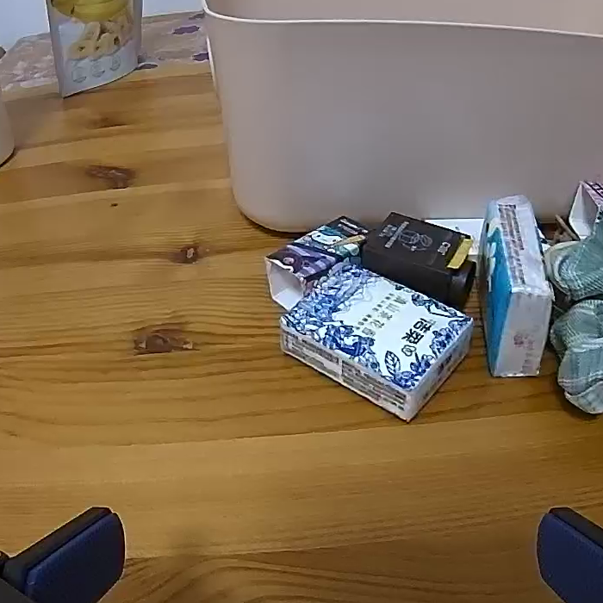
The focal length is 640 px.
Input: Looking at the blue-and-white patterned box at 374,335, how wide is it, in cm? Number only.
Output: 6.6
Input: Camera-to-beige plastic bin at 378,82 range, in cm? Number only.
Output: 25.7
Input: Please tell me the depth of the blue-and-white patterned box at 374,335 as seen from the camera. In cm, please. Number only.
Output: 25.0
